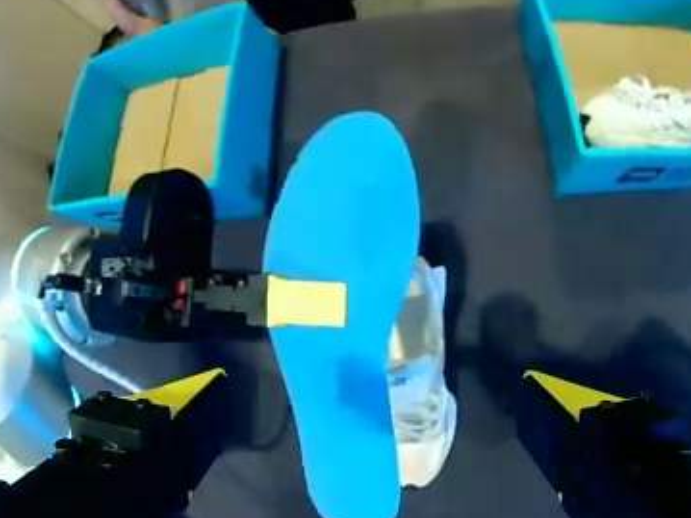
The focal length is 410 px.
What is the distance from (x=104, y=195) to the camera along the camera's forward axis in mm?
687

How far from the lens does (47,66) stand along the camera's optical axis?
1.48 m

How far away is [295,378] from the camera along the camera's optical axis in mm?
221

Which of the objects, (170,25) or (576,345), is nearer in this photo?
(576,345)

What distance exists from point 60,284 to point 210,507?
0.52m

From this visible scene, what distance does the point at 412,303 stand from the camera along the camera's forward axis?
481mm

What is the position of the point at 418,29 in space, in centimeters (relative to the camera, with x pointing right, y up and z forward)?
(11.4, 36.9, 57.2)

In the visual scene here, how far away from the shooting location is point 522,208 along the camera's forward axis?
495mm

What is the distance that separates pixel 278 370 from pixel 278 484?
0.579ft

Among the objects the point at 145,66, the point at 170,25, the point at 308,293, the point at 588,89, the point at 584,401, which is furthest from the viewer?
the point at 145,66

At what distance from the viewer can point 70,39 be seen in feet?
5.24

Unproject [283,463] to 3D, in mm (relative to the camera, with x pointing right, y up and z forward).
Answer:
(-92, -295, 529)

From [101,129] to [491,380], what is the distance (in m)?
0.79

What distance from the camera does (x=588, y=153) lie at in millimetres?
350

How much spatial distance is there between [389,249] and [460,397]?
13.73 inches

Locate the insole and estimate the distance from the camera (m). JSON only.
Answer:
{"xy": [345, 337], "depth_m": 0.212}

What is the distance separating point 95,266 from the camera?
23.9cm
